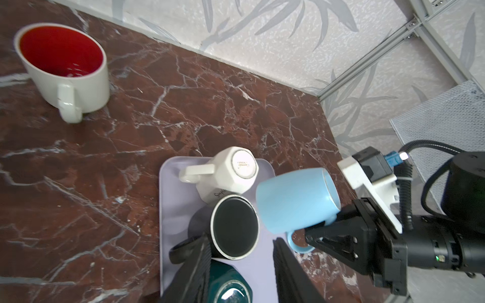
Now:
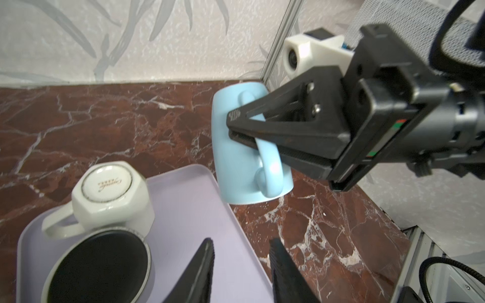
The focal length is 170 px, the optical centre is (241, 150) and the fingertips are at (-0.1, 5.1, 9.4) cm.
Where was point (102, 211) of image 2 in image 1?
[239, 184]
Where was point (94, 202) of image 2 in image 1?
[237, 175]
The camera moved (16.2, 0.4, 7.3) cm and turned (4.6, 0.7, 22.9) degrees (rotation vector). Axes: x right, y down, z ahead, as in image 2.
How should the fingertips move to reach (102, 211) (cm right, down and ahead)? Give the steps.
Same point in image 1: (239, 184)
Lens distortion: small
Corrected for the turn = (239, 184) rotated by (-4.6, -0.7, -22.9) degrees = (253, 197)
Disparity in x = 253 − 102 = 151 px
Pixels from centre = 253 − 241 = 12 px
Depth = (focal length × move right − pixels from centre × move ahead) / disparity = (170 × 16.2 − 12 × 7.3) / 151 = (2754 − 87.6) / 151 = 2666.4 / 151 = 17.7 cm
Right of the camera ≈ -14.5 cm
Down from the camera ≈ 5.9 cm
Offset = (right, down, depth) − fingertips = (-14.5, 5.9, 17.7) − (-0.1, 5.1, 9.4) = (-14.4, 0.8, 8.3) cm
Is that point where the fingertips would close? no
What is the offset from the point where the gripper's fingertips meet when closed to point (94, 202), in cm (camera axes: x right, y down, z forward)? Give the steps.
Same point in image 1: (237, 175)
Lens distortion: small
Corrected for the turn = (237, 175) rotated by (-4.6, -0.7, -22.9) degrees = (248, 189)
Disparity in x = 248 − 94 = 154 px
Pixels from centre = 248 − 241 = 7 px
Depth = (focal length × move right − pixels from centre × move ahead) / disparity = (170 × 16.2 − 7 × 7.3) / 154 = (2754 − 51.1) / 154 = 2702.9 / 154 = 17.6 cm
Right of the camera ≈ -15.3 cm
Down from the camera ≈ 4.9 cm
Offset = (right, down, depth) − fingertips = (-15.3, 4.9, 17.6) − (-0.1, 5.1, 9.4) = (-15.2, -0.2, 8.2) cm
Is that point where the fingertips would close? no
